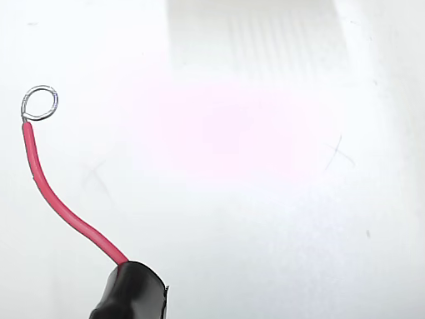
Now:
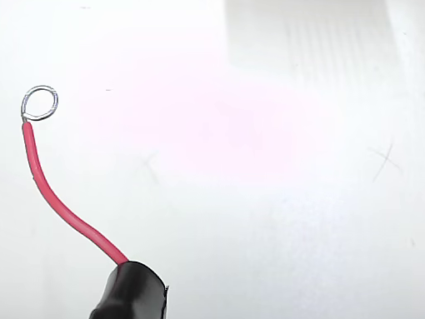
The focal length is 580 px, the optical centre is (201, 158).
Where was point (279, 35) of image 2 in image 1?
[222, 34]
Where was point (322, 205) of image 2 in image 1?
[270, 201]
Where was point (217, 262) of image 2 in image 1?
[168, 264]
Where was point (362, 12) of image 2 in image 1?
[306, 3]
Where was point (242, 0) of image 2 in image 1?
[185, 2]
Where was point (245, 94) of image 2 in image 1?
[189, 95]
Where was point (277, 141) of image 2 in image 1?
[223, 139]
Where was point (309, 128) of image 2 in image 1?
[255, 125]
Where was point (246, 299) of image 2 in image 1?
[198, 299]
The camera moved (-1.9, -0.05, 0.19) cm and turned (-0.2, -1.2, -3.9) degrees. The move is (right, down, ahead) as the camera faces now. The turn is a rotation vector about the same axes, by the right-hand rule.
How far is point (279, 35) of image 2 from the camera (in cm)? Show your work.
Same point in image 1: (222, 34)
Lens distortion: too large to triangulate
Depth by eye ≈ 28.6 cm
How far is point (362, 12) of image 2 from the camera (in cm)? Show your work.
Same point in image 1: (306, 3)
Lens distortion: too large to triangulate
Depth by eye ≈ 29.4 cm
